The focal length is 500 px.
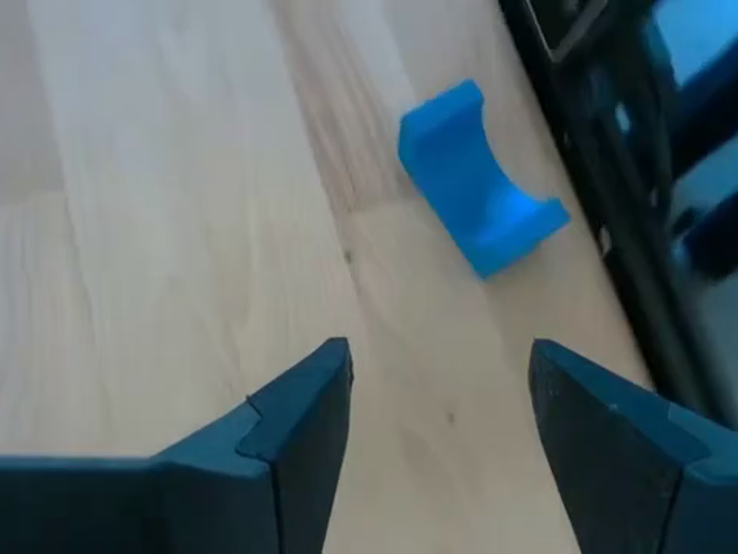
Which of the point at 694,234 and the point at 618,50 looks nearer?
the point at 618,50

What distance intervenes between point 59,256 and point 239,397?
9.0cm

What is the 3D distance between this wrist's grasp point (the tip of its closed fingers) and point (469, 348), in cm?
9.7

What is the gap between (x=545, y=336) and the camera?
0.674 feet

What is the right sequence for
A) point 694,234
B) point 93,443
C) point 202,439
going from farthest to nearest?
point 694,234
point 93,443
point 202,439

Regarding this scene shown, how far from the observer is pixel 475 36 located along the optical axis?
9.34 inches

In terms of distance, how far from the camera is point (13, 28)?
220 millimetres

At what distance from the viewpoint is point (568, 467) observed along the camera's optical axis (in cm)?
8.3

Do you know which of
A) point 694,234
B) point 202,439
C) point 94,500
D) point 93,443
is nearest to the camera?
point 94,500

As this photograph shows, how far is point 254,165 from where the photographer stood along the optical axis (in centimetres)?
21.4

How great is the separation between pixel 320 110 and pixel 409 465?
0.507ft

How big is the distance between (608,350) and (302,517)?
17.3 cm

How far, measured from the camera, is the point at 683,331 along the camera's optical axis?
199 mm

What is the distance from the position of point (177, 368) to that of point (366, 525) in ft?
0.304

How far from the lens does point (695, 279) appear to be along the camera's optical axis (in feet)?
0.668

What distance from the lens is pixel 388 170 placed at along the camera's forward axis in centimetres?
21.8

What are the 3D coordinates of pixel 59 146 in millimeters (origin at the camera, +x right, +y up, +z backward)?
(-127, 54, -210)

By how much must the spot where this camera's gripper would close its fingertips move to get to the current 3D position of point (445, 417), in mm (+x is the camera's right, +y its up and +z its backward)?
(15, -36, -86)

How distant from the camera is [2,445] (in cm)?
18.3

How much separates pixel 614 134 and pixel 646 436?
0.175 m

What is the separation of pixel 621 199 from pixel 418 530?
0.158 meters

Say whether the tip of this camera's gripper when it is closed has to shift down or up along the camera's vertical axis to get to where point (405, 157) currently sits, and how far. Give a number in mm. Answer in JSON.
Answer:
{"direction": "up", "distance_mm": 67}

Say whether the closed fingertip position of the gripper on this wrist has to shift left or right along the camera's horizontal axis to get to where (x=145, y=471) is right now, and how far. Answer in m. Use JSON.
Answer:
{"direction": "left", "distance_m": 0.032}

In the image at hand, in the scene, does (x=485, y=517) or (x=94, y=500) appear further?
(x=485, y=517)

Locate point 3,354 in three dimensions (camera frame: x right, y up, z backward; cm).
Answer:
(-13.6, -2.9, -19.0)

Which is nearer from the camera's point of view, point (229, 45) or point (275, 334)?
point (275, 334)

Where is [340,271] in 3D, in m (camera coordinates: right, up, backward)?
(-0.011, 0.002, -0.206)
